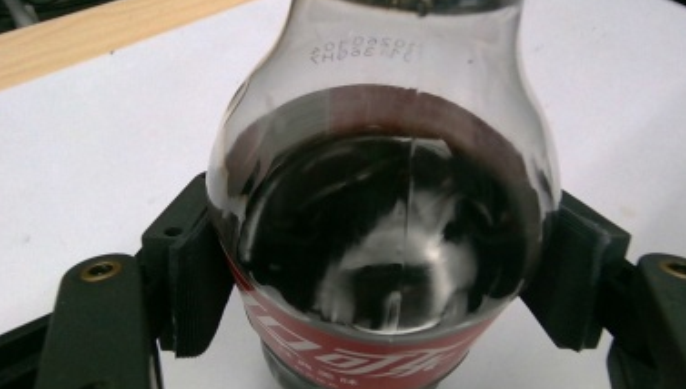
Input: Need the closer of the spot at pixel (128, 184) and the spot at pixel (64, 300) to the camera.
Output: the spot at pixel (64, 300)
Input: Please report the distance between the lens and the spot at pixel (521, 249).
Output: 7.0 cm
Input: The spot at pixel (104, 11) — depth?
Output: 30.0 cm
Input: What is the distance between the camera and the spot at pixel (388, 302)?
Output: 6.5 cm
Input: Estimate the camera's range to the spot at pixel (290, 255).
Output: 6.8 cm
